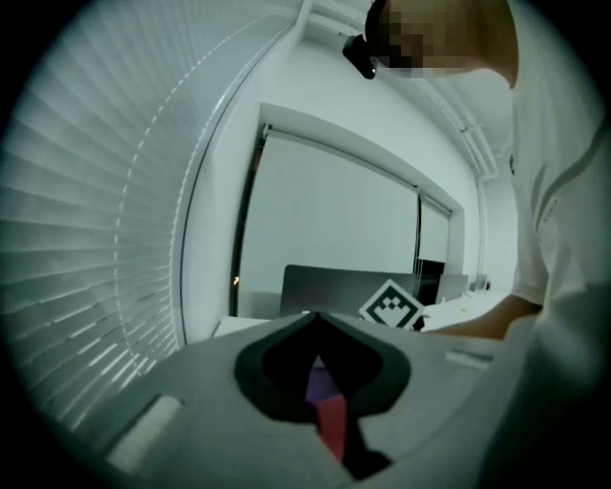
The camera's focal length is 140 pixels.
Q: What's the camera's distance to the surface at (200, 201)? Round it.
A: 30 centimetres
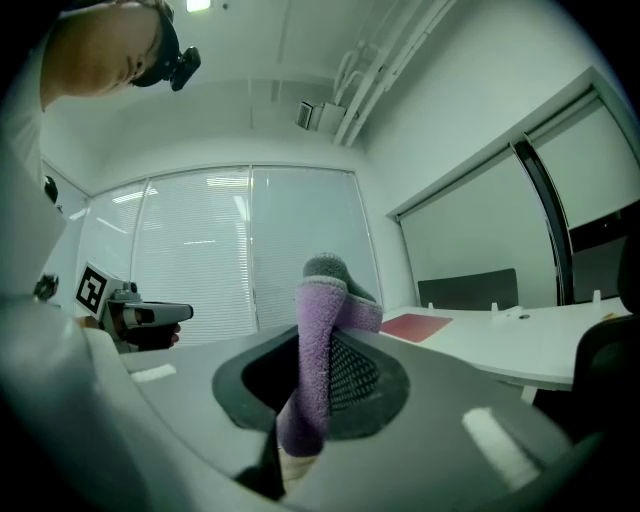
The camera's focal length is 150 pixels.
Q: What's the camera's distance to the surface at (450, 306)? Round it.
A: 96 centimetres
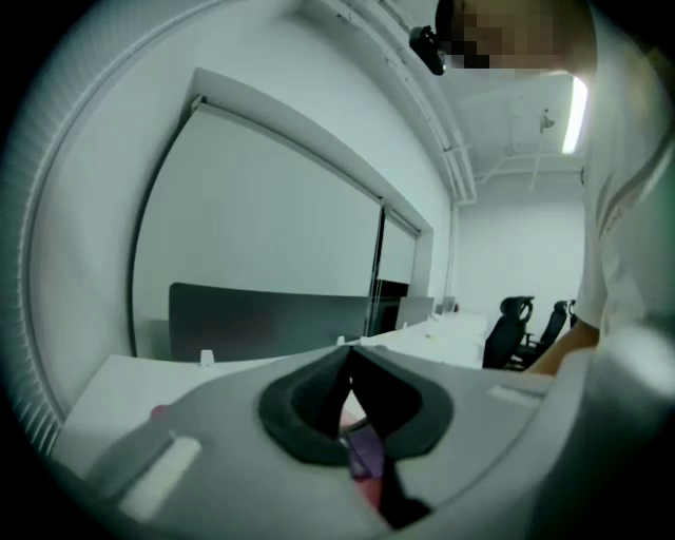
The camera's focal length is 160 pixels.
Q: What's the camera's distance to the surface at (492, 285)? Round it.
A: 211 centimetres
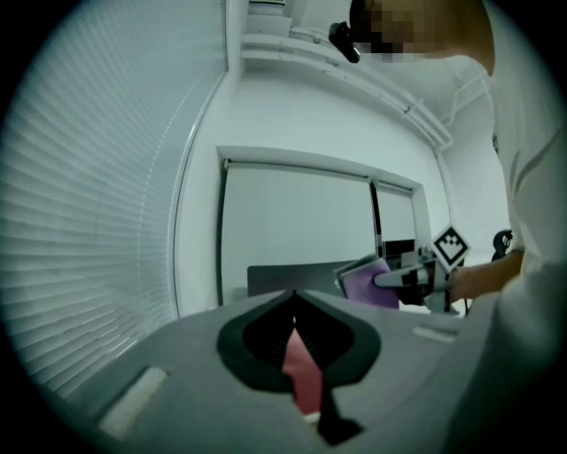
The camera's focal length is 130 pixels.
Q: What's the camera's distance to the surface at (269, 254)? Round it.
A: 94 centimetres
